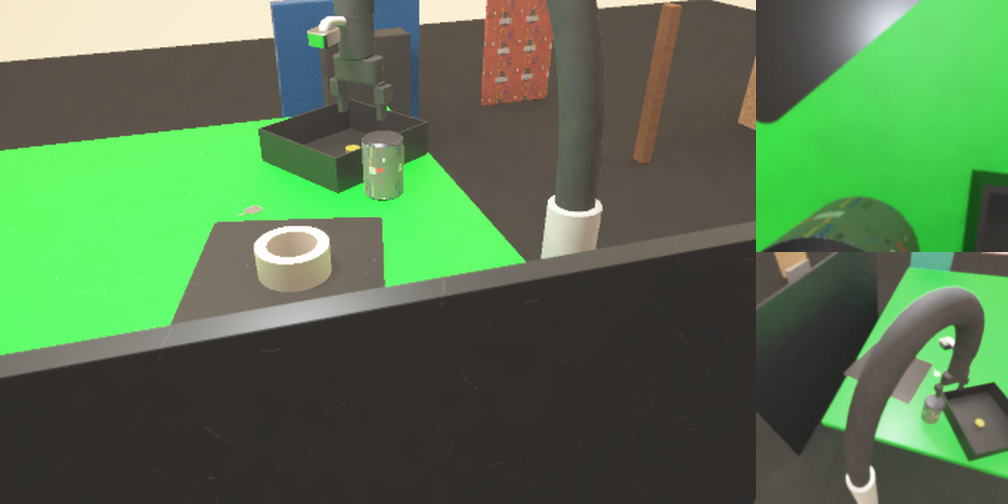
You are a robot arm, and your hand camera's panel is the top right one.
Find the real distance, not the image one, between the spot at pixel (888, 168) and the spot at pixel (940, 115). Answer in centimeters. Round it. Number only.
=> 4
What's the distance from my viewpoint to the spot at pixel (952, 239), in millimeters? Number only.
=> 276
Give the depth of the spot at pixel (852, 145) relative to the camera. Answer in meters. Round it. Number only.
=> 0.28
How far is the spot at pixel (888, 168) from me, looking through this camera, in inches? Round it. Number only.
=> 11
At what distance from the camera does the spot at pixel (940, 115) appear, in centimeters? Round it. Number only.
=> 28
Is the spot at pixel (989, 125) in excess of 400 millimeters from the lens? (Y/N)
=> N
